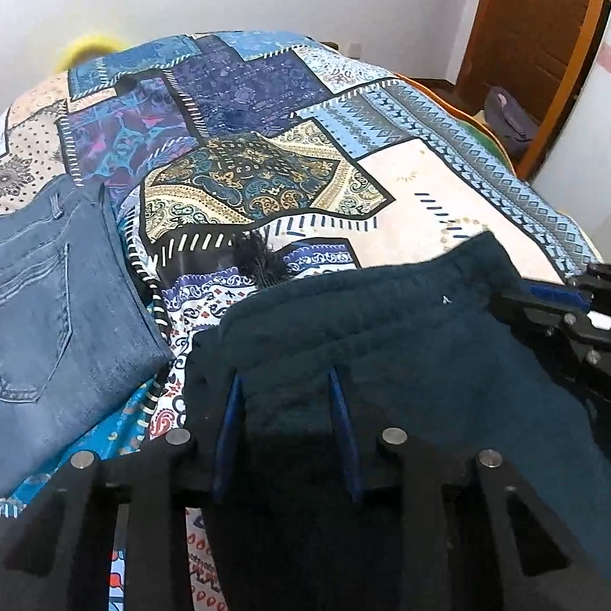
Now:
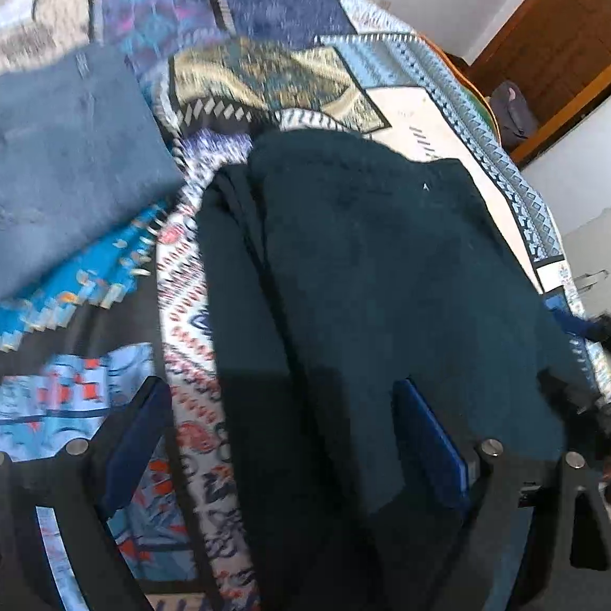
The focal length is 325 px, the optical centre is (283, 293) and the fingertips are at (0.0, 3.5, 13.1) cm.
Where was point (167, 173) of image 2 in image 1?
[146, 351]
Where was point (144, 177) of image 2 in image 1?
[123, 358]
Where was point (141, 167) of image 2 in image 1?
[118, 345]
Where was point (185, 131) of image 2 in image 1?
[164, 277]
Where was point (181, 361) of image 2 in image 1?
[192, 563]
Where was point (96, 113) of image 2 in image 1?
[71, 272]
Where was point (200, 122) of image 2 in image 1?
[178, 263]
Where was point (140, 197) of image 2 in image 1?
[125, 381]
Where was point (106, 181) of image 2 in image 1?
[88, 364]
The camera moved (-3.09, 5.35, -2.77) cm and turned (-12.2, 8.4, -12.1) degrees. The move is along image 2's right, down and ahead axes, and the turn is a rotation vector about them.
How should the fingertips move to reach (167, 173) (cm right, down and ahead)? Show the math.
Match in image 1: (146, 351)
Lens distortion: noticeable, but triangulation still works here
With the camera's turn undone = (146, 351) rotated by (12.2, -8.4, 12.1) degrees = (84, 246)
Disparity in x = 84 - 167 = -83 px
Pixels from centre = 84 - 283 = -199 px
Depth = (focal length * move right - pixels from centre * move ahead) / disparity = (325 * (-3.09) - (-199) * (-2.77)) / (-83) = (-1004.25 - 551.23) / (-83) = -1555.48 / (-83) = 18.7 cm
Right of the camera: about -7.4 cm
Down from the camera: about -7.6 cm
From the fingertips = (right, down, depth) - fingertips = (-7.4, -7.6, 18.7) - (0.0, 3.5, 13.1) = (-7.4, -11.1, 5.6) cm
Between the fingers? no
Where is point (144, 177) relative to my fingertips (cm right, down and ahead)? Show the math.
Match in image 1: (123, 358)
Lens distortion: noticeable, but triangulation still works here
With the camera's turn undone = (123, 358) rotated by (12.2, -8.4, 12.1) degrees = (57, 248)
Disparity in x = 57 - 144 = -87 px
Pixels from centre = 57 - 283 = -226 px
Depth = (focal length * move right - pixels from centre * move ahead) / disparity = (325 * (-3.09) - (-226) * (-2.77)) / (-87) = (-1004.25 - 626.02) / (-87) = -1630.27 / (-87) = 18.7 cm
Right of the camera: about -9.0 cm
Down from the camera: about -7.5 cm
From the fingertips = (right, down, depth) - fingertips = (-9.0, -7.5, 18.7) - (0.0, 3.5, 13.1) = (-9.0, -11.0, 5.6) cm
Between the fingers? no
